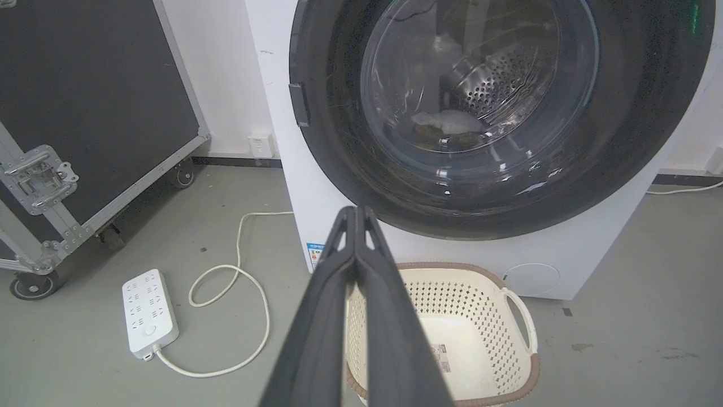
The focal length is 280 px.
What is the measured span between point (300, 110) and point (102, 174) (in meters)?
0.714

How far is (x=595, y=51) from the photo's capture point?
1.073 feet

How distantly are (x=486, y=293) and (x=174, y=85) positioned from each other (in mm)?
1232

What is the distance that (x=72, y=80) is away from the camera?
0.632 meters

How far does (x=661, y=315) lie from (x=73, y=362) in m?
1.381

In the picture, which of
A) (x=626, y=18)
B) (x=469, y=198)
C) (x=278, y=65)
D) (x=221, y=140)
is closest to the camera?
(x=626, y=18)

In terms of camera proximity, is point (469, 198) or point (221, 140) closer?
point (469, 198)

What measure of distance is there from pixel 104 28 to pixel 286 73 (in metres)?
0.726

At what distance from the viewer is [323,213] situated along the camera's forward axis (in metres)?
0.579

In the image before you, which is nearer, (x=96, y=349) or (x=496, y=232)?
(x=496, y=232)

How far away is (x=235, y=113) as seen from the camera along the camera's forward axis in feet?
3.701

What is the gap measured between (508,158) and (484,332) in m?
0.363

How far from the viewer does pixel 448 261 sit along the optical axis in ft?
1.987

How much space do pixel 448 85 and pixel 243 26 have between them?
2.825 feet

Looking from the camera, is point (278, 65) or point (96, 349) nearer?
point (278, 65)

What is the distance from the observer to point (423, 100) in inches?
17.53

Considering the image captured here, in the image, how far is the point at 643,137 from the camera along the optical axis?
0.340 metres

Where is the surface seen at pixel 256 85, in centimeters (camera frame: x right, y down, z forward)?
(-40.8, -50.2, 103.5)

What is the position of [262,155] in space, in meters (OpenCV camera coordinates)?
(-0.443, -0.270, 1.205)

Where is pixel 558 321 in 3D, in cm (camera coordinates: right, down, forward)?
(45.6, 24.5, 62.4)

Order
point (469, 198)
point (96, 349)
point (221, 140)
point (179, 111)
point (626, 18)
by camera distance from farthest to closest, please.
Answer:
point (221, 140), point (179, 111), point (96, 349), point (469, 198), point (626, 18)

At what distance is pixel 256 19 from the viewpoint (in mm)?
376

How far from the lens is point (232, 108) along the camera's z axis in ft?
3.657
